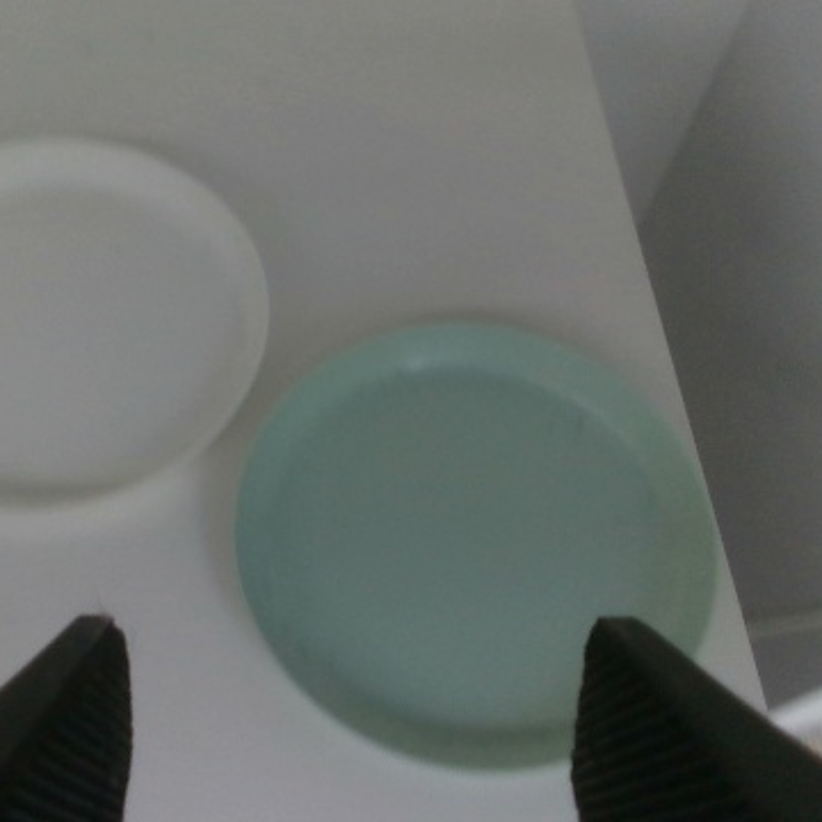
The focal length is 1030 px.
Q1. For alignment with the green bowl at (473, 530), would you move the gripper left or right?
A1. right

Q2. How far is the white bowl at (42, 313) from my fingertips? Report lengths in centimetres. No need to be exact. Just the number.
A2. 37

Q3. Teleop check — nudging the hand 12 centimetres forward, would it still be short of the green bowl at (473, 530)? True or false?
A3. True

